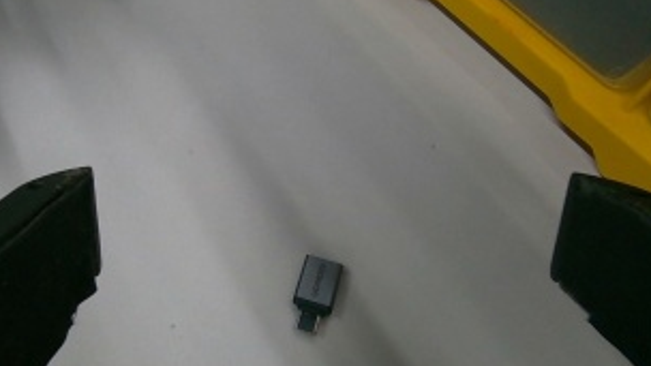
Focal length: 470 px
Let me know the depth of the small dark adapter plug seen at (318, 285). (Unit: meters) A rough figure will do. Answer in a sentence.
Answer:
The range from the camera to the small dark adapter plug seen at (318, 285) is 0.17 meters.
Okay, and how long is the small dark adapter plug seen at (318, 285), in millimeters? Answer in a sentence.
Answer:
The physical length of the small dark adapter plug seen at (318, 285) comes to roughly 26 millimeters.
